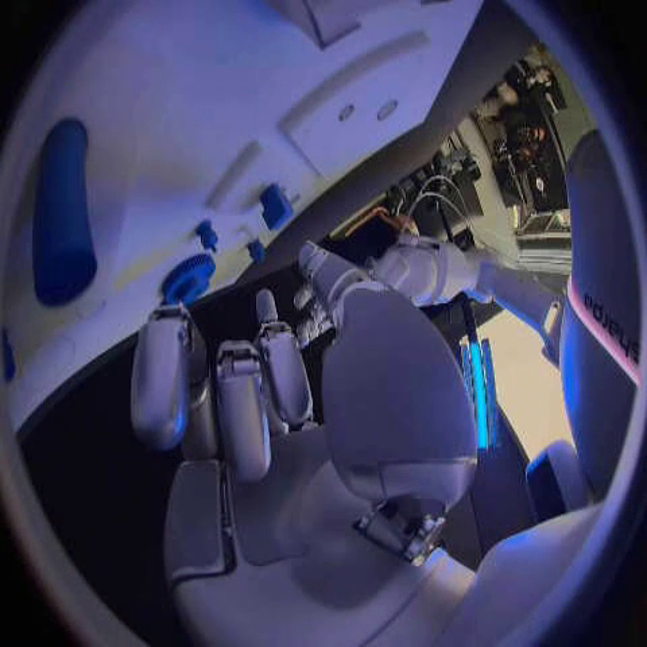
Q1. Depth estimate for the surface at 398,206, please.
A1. The camera is 116.5 cm from the surface at 398,206.

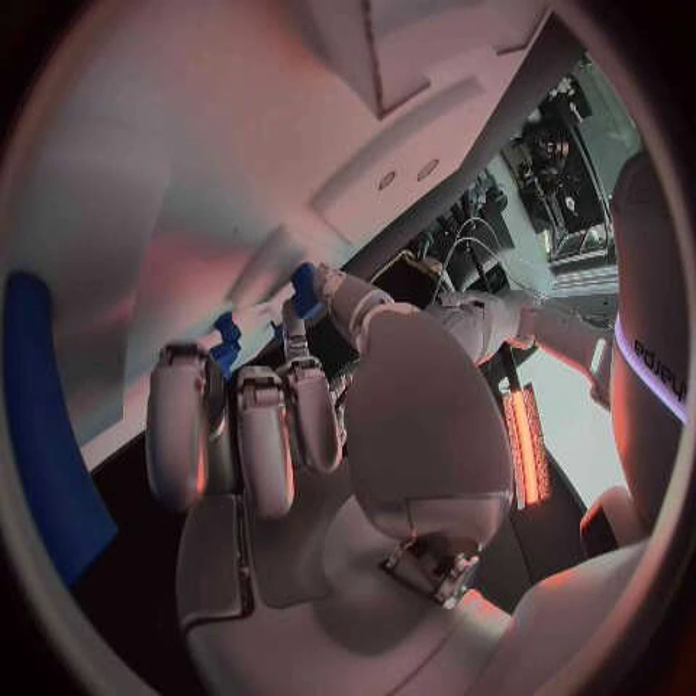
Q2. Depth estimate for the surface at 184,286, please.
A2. The camera is 6.7 cm from the surface at 184,286.

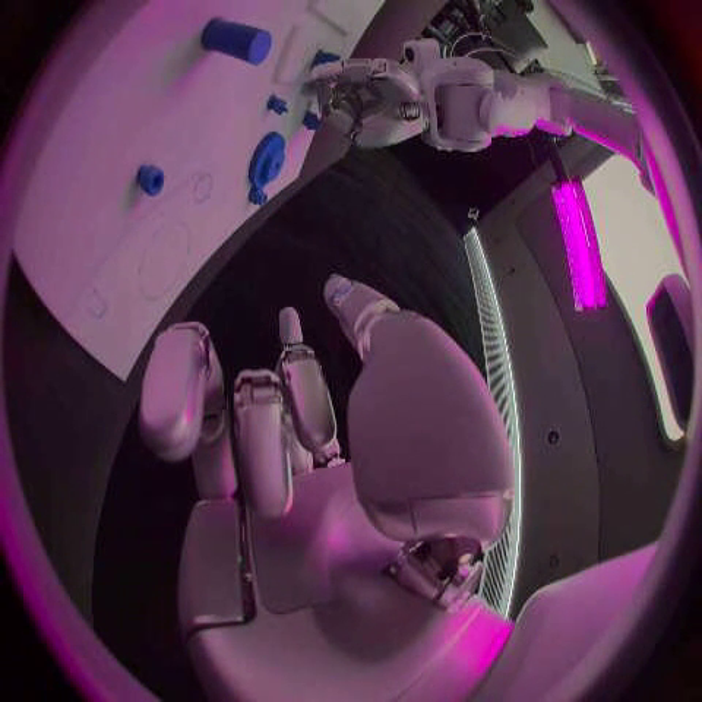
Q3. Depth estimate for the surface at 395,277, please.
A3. The camera is 106.8 cm from the surface at 395,277.

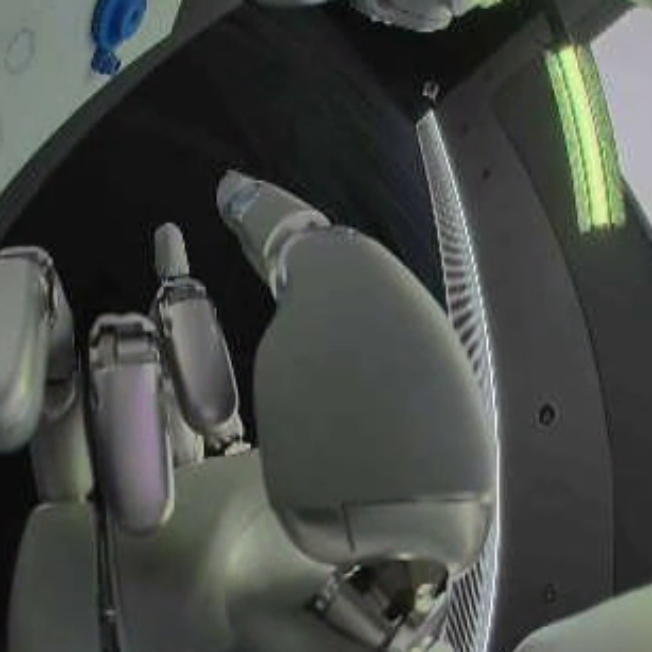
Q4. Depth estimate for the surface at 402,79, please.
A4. The camera is 215.2 cm from the surface at 402,79.

